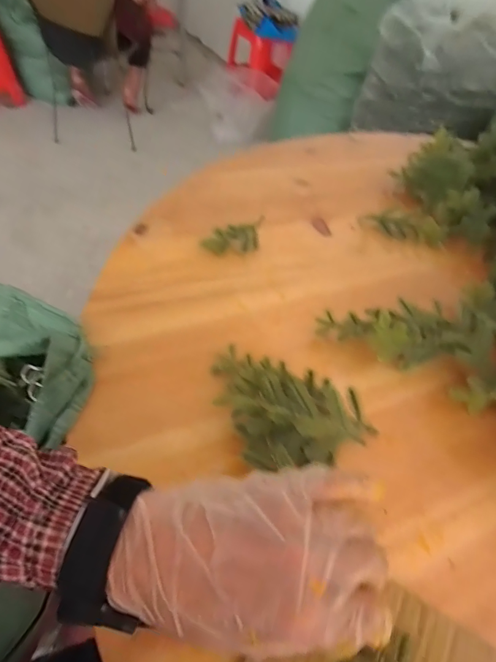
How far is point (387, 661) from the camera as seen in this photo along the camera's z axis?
0.733 ft

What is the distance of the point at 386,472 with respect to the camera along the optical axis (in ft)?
1.171

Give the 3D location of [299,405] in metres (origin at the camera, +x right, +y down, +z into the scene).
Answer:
(0.041, 0.060, 0.324)

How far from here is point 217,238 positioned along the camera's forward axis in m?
0.536

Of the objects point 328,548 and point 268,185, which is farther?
point 268,185

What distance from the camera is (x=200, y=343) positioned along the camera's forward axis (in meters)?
0.437

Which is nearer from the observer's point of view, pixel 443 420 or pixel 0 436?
pixel 0 436

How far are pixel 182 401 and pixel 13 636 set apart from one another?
0.881 feet

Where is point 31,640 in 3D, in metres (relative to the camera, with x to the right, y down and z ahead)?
(-0.212, 0.304, 0.393)

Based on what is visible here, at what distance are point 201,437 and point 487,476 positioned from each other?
0.263 metres

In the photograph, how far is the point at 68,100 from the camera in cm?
221.3

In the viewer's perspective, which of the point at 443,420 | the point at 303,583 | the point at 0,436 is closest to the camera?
the point at 303,583

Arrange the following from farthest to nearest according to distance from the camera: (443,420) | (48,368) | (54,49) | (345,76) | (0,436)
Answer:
(345,76) → (54,49) → (443,420) → (48,368) → (0,436)

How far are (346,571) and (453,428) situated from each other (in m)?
0.260

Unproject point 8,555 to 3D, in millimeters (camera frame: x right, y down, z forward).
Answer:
(-117, 109, 196)

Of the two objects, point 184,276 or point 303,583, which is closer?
point 303,583

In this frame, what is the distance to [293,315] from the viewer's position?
48.1 centimetres

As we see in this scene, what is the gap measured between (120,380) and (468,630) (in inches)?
13.19

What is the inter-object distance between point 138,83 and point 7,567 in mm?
2623

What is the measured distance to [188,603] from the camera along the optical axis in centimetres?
18.2

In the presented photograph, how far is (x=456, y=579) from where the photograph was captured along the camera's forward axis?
30.7cm

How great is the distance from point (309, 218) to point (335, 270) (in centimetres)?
12.4

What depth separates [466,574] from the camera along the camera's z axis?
311 mm
